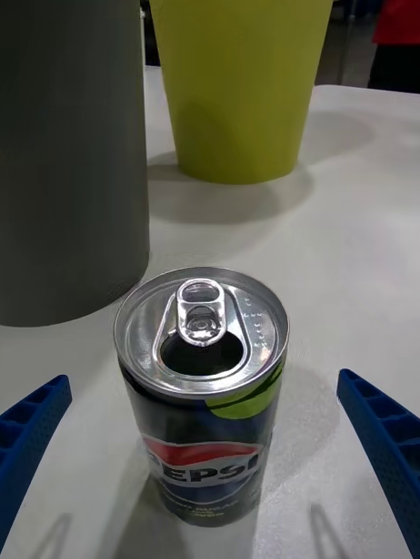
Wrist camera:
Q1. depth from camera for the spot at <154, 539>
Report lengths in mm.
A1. 150 millimetres.

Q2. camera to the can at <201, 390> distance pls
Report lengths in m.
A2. 0.091 metres.

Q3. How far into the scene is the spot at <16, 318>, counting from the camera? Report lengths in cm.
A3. 24.3 centimetres.

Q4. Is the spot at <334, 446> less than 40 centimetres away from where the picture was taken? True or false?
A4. True.

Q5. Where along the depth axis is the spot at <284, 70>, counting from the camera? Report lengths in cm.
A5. 34.2 centimetres.

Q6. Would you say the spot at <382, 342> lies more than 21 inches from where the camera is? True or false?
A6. False.

